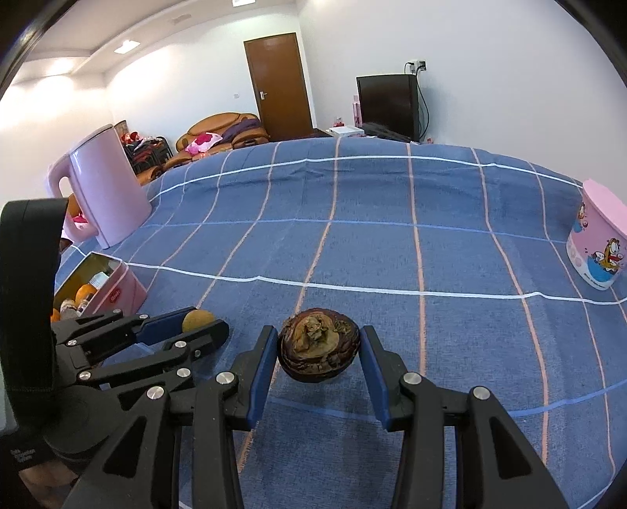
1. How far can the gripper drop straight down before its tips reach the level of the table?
2 cm.
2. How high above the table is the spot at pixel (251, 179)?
3 cm.
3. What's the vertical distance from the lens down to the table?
14 cm.
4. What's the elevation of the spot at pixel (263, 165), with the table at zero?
4 cm.
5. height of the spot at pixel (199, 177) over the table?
4 cm.
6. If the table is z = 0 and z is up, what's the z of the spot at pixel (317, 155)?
5 cm.
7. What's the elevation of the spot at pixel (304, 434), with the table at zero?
0 cm.
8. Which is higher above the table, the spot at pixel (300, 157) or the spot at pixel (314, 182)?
The spot at pixel (300, 157).
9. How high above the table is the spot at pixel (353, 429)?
0 cm.
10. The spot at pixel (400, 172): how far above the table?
3 cm.
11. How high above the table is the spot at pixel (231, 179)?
3 cm.
